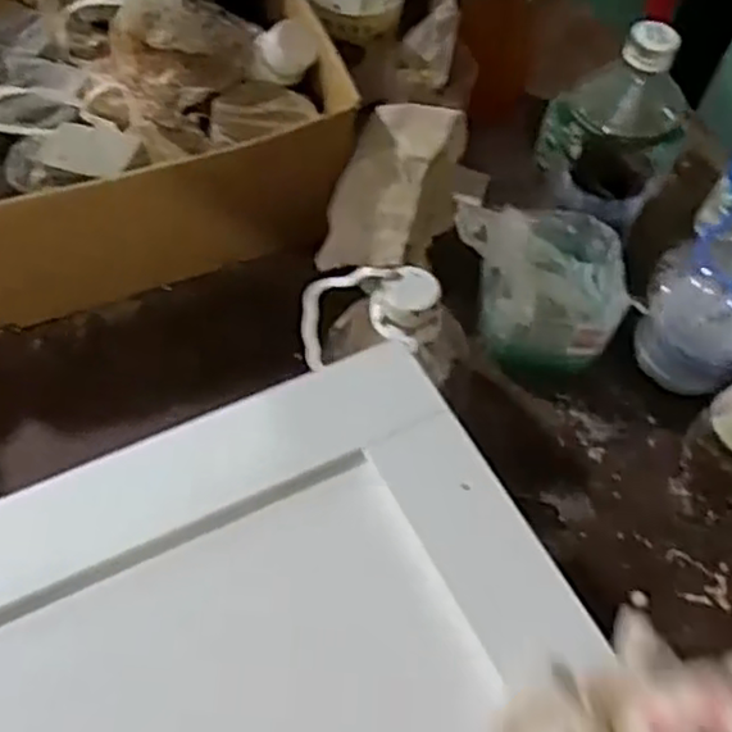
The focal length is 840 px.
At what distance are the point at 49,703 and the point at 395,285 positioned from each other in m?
0.255

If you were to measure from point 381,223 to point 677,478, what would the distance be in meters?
0.242

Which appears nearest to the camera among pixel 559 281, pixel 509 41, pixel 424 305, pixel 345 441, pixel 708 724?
pixel 708 724

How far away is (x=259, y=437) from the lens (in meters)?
0.370

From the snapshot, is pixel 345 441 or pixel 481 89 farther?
pixel 481 89

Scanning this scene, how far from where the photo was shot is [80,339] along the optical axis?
0.539m

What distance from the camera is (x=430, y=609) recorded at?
342mm

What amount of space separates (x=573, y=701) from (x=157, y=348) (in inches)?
13.16

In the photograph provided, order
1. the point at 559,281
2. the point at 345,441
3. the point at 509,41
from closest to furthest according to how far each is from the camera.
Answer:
the point at 345,441, the point at 559,281, the point at 509,41

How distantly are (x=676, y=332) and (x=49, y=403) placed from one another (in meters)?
0.392

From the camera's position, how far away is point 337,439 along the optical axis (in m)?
0.373

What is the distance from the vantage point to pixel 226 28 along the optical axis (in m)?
0.539

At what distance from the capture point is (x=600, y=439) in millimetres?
542

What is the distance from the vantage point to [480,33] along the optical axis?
65.6 cm

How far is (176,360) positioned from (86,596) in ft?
0.714

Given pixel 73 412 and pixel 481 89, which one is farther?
pixel 481 89

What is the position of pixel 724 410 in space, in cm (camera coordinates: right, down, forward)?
(21.0, 2.6, 51.0)

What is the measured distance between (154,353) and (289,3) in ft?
0.872

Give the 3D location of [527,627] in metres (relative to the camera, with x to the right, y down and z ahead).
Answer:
(0.063, 0.102, 0.337)

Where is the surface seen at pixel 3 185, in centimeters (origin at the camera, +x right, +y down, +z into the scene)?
(-21.7, -10.8, 48.4)

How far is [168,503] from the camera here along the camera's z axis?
35.7cm

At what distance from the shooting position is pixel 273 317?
1.712 ft

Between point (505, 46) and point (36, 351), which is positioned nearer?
point (36, 351)
